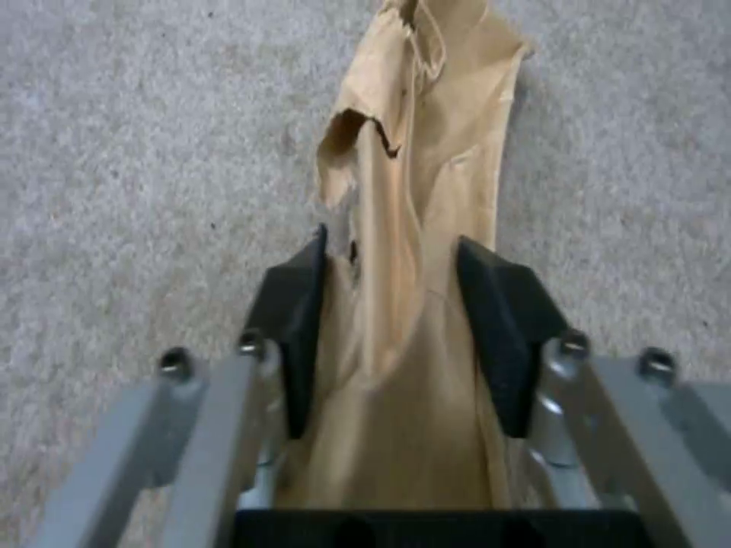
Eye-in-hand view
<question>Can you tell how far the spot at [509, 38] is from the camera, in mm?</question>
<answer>about 161mm</answer>
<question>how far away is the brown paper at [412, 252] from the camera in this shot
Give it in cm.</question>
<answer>about 13.1cm</answer>
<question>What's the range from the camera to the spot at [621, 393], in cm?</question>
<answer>about 7.1cm</answer>
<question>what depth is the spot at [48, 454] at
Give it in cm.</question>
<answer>about 10.9cm</answer>
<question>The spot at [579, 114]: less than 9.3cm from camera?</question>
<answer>no</answer>
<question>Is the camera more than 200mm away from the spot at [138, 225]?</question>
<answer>no</answer>
